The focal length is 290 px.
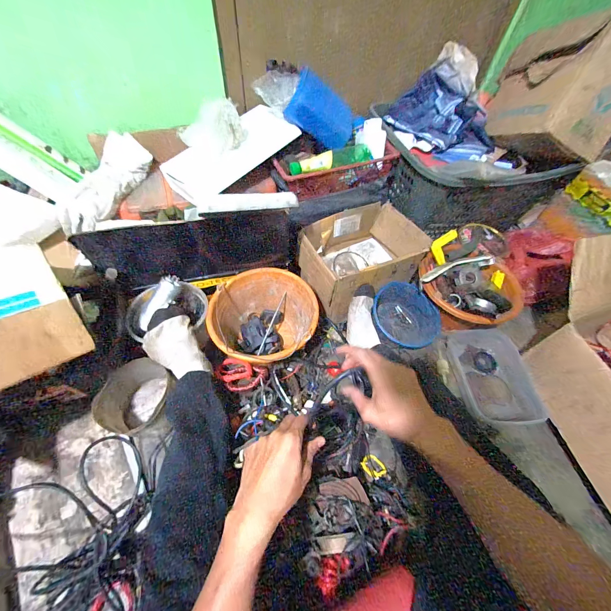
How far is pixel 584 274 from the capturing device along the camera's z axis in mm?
607

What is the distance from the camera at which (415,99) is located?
2.893ft

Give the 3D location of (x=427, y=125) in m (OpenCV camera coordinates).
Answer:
(0.370, -0.547, 0.881)

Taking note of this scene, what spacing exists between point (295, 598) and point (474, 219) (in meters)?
1.000

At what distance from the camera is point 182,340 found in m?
0.599

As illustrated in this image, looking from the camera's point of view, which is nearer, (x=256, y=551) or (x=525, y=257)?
(x=256, y=551)

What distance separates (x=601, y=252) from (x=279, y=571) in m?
0.862

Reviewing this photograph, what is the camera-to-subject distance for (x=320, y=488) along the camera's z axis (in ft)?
1.908

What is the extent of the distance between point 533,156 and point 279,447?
98.6 cm

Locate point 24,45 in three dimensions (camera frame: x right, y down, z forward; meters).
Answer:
(-0.584, -0.540, 0.603)

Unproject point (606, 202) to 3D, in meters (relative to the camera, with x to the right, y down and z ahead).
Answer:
(0.785, -0.270, 0.760)

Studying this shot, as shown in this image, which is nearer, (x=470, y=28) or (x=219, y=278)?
(x=219, y=278)

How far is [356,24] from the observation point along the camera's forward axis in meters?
0.784

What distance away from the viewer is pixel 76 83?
67.4 centimetres

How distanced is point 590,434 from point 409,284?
0.499 m

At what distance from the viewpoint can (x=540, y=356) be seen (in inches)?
26.96

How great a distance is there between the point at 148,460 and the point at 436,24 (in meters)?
1.333

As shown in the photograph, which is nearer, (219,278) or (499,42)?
(219,278)

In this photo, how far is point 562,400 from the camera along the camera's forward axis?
65.1 cm

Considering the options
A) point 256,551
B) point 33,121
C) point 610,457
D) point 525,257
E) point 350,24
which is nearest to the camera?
point 256,551

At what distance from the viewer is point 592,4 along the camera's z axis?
2.463ft

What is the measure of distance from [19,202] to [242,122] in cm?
53.1

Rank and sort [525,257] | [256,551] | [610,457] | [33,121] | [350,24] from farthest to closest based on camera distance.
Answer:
[525,257], [350,24], [33,121], [610,457], [256,551]
